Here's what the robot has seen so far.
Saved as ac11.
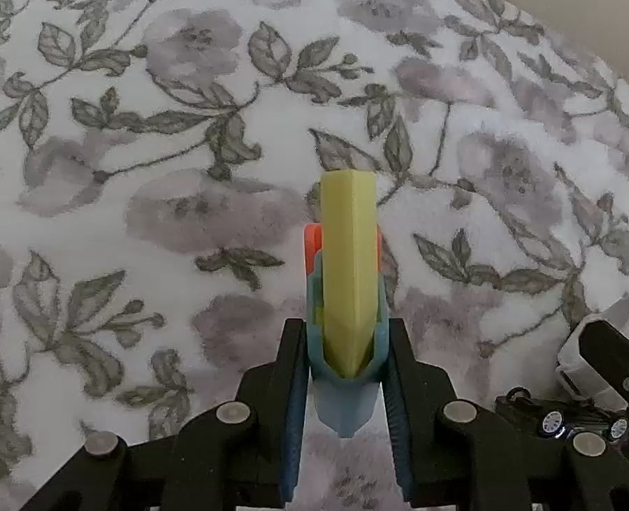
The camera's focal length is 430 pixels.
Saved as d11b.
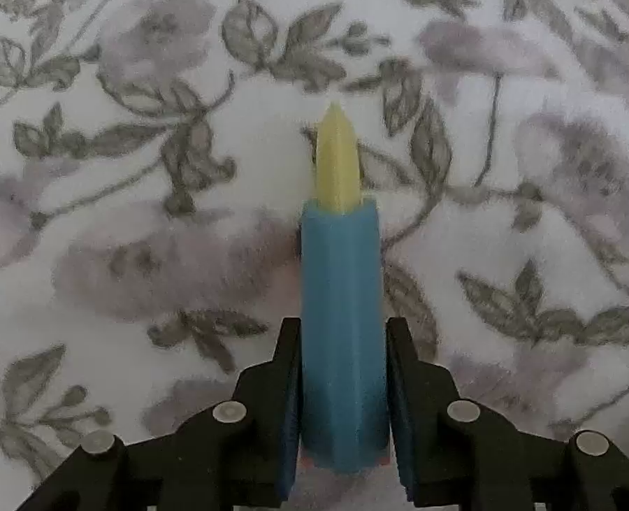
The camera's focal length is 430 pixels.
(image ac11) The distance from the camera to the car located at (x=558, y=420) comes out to 15.0 centimeters.
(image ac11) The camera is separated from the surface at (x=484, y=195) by 21.7 centimeters.
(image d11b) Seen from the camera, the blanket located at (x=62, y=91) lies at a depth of 16.6 centimeters.
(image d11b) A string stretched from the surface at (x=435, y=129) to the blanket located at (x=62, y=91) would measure 16.8 centimeters.
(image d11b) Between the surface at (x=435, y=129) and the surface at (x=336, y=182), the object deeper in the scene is the surface at (x=435, y=129).
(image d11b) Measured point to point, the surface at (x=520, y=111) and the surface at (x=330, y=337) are 12.7 centimeters apart.
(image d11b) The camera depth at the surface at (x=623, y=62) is 16.8 centimeters.
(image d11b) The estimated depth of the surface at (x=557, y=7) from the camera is 18.1 centimeters.
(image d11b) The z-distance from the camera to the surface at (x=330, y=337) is 9.3 centimeters.
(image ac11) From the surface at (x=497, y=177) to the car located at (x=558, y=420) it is 13.5 centimeters.
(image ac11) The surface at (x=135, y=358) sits 16.7 centimeters from the camera.
